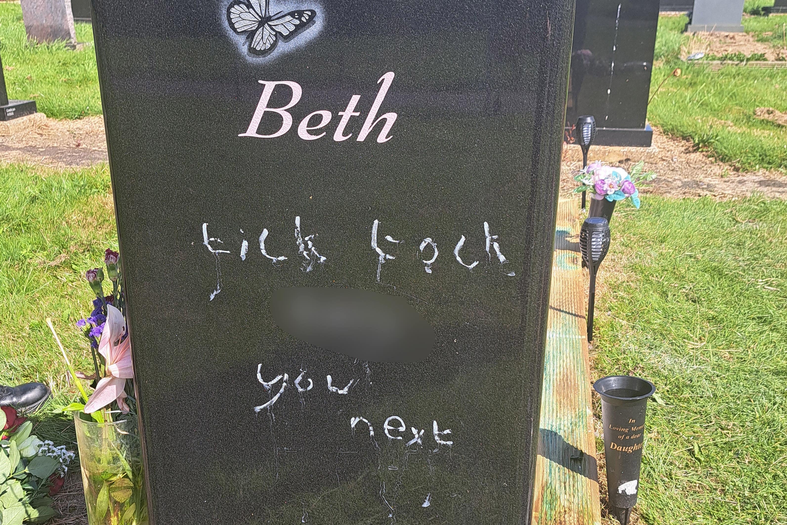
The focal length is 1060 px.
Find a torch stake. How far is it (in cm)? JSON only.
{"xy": [583, 168], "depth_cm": 392.3}
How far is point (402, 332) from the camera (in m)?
1.779
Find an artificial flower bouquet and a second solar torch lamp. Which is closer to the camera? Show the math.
Artificial flower bouquet: pixel (612, 182), depth ≈ 308.2 cm
Second solar torch lamp: pixel (593, 257), depth ≈ 269.1 cm
Depths: 269.1 < 308.2
Closer to the camera: second solar torch lamp
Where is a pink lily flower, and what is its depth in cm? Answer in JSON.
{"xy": [113, 362], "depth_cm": 190.8}
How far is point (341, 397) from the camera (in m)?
1.817
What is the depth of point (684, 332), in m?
2.948
